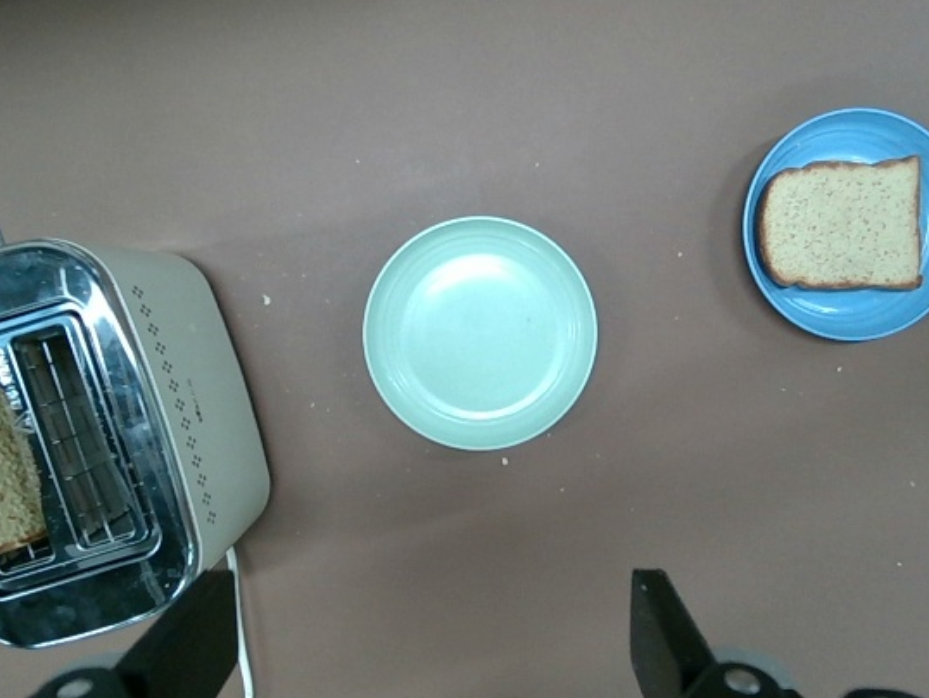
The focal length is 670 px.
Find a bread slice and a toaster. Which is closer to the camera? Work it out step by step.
Bread slice: pixel (836, 220), depth: about 57.0 cm
Toaster: pixel (106, 349), depth: about 40.7 cm
Compare the depths: 40.7 < 57.0
Closer to the camera: toaster
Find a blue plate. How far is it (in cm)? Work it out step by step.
Position in the image: (859, 133)
Opposite edges: (856, 109), (856, 339)
Size in pixels = 339 - 109 = 230 px
Actual size: about 19.9 cm
Depth = focal length * actual size / size in pixels = 670 * 19.9 / 230 = 58.0 cm
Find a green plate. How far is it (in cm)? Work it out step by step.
Position in the image: (479, 330)
Opposite edges: (377, 282), (584, 385)
Size in pixels = sqrt((584 - 377)^2 + (385 - 282)^2) = 231 px
Actual size: about 19.8 cm
Depth = focal length * actual size / size in pixels = 670 * 19.8 / 231 = 57.4 cm
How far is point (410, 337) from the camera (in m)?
0.584
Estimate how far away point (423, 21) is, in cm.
57.7
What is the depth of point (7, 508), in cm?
41.1
